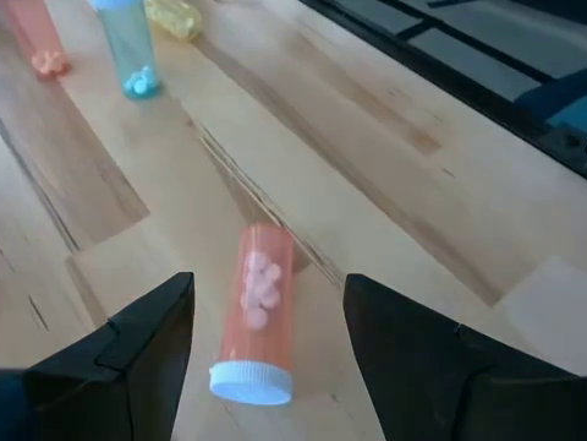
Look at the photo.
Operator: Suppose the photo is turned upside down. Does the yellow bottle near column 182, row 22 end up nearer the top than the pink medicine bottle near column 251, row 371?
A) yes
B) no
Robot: B
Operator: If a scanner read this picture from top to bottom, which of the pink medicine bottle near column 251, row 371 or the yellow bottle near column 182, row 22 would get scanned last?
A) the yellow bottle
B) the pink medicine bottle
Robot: B
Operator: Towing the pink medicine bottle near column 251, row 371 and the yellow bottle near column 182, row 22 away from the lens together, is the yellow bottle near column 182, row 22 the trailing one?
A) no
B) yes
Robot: A
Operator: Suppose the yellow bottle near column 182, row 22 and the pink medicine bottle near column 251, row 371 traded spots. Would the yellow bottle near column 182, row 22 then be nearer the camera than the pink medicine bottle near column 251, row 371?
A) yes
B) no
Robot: A
